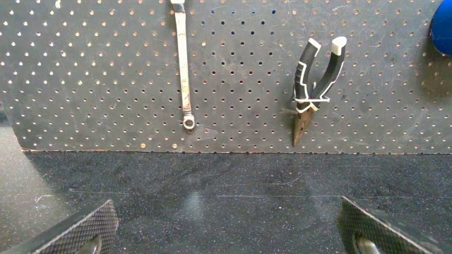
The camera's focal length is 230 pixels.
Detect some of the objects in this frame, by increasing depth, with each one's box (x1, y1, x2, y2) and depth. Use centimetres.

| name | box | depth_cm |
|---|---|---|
| black and white pliers | [293, 37, 347, 146] | 30.1 |
| black pegboard | [0, 0, 452, 153] | 33.0 |
| silver wrench | [171, 0, 195, 130] | 35.6 |

